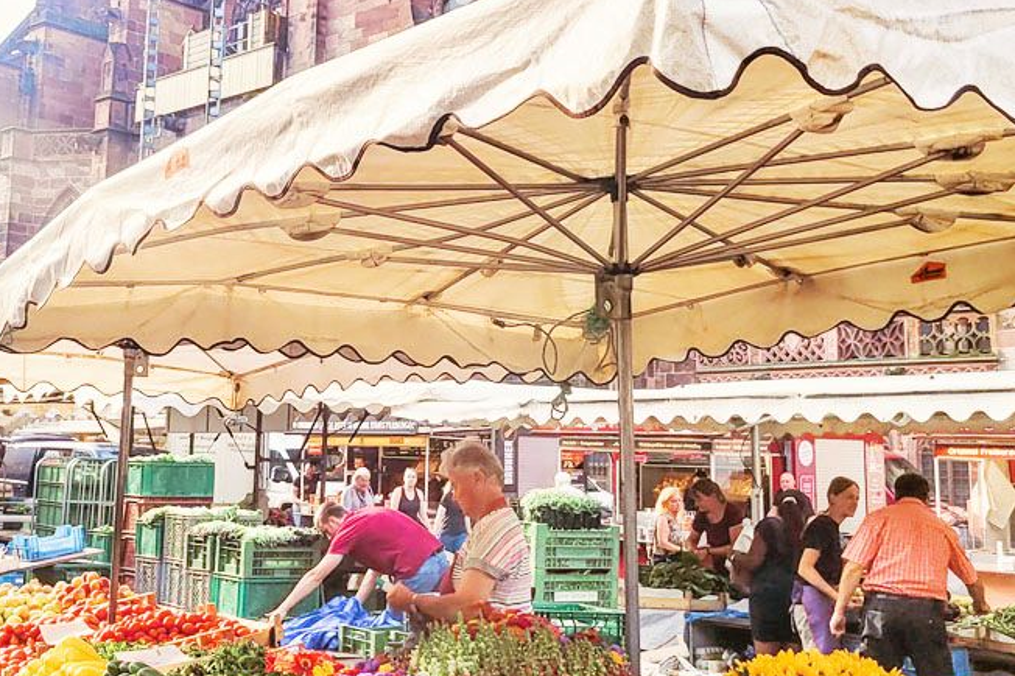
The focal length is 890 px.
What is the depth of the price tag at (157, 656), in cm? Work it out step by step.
Edges: (116, 658), (185, 652)
Real span ~ 33.4 cm
Apparent span = sqrt((185 - 116)**2 + (658 - 652)**2) = 69 px
Distance = focal length * real span / apparent span = 890 * 33.4 / 69 = 430.8 cm
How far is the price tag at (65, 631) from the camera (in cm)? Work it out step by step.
Edges: (42, 638), (88, 626)
Real span ~ 28.0 cm
Apparent span = sqrt((88 - 42)**2 + (638 - 626)**2) = 48 px
Distance = focal length * real span / apparent span = 890 * 28.0 / 48 = 519.2 cm
